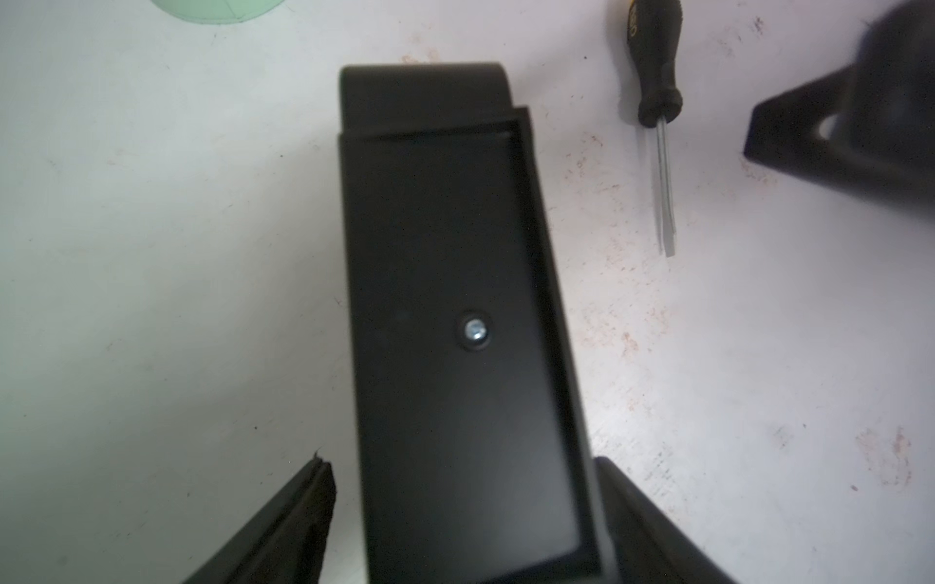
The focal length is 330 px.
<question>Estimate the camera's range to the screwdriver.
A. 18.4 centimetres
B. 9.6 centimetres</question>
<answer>A. 18.4 centimetres</answer>
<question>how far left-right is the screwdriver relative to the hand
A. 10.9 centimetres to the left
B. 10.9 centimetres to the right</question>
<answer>B. 10.9 centimetres to the right</answer>
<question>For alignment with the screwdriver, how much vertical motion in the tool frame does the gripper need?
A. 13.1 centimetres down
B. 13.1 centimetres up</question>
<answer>B. 13.1 centimetres up</answer>
